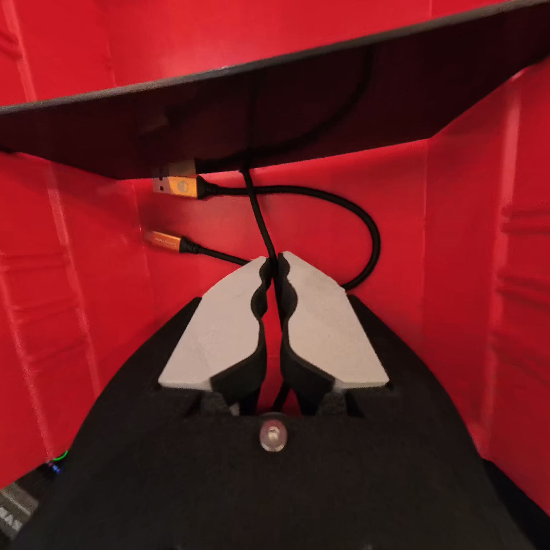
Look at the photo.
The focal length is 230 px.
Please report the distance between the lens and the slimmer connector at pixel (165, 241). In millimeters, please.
It's roughly 155 mm from the lens.
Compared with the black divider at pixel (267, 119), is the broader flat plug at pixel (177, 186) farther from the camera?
Yes
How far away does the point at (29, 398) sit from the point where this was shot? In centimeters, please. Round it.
The depth is 11 cm.
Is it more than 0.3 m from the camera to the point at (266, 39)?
No
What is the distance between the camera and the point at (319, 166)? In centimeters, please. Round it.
It's roughly 14 cm from the lens.
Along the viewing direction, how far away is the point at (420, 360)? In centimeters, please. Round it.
Its depth is about 7 cm.
